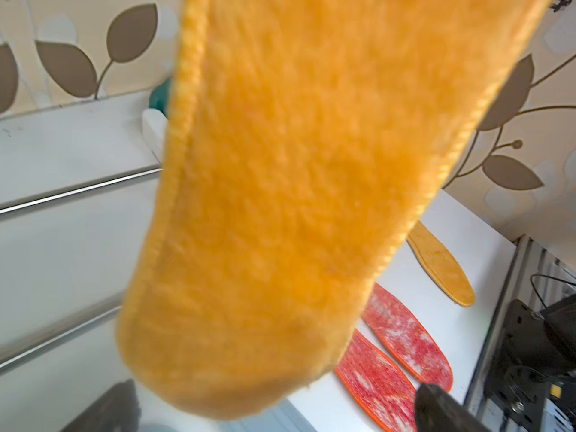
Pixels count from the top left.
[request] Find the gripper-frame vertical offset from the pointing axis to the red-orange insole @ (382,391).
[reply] Down 219 millimetres.
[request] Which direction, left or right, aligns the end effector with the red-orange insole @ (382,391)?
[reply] Right.
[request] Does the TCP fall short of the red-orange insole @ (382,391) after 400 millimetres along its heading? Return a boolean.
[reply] False
